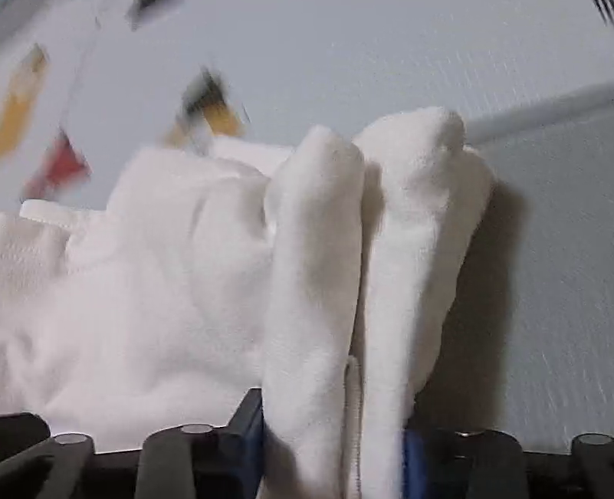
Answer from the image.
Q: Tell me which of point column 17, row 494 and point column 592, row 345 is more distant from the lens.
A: point column 592, row 345
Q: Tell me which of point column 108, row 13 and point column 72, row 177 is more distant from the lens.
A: point column 108, row 13
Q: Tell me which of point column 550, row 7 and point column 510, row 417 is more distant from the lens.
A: point column 550, row 7
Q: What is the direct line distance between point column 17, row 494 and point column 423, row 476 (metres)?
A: 0.068
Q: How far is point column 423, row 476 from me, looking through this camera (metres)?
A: 0.092
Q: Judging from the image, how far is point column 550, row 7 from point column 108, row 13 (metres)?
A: 0.370
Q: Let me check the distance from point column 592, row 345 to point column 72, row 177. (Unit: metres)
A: 0.327
